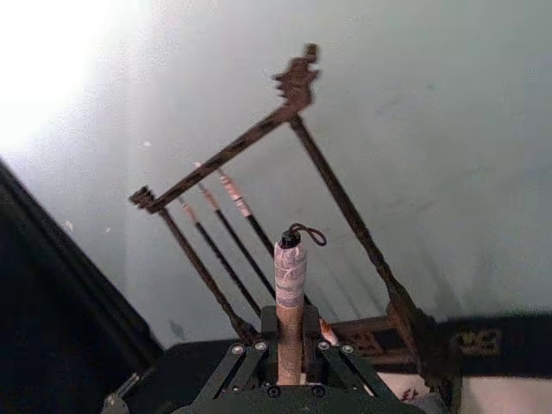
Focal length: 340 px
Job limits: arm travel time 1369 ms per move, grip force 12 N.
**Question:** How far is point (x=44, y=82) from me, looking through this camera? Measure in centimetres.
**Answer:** 67.6 cm

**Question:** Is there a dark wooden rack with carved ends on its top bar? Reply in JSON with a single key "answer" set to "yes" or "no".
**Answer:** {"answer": "yes"}

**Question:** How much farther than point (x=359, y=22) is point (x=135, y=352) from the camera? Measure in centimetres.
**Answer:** 67.0 cm

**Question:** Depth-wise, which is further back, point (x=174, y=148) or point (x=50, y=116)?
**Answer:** Point (x=50, y=116)

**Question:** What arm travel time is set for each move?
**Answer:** 1369 ms

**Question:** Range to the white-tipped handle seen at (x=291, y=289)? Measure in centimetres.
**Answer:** 14.1 cm

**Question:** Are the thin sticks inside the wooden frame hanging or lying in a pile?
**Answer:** hanging

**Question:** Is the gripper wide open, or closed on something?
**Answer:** closed on something

